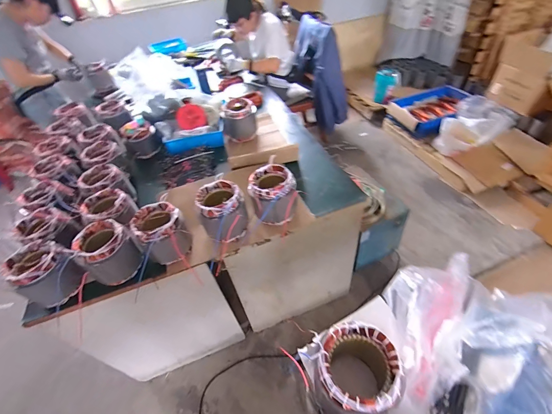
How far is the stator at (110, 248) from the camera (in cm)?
88.8
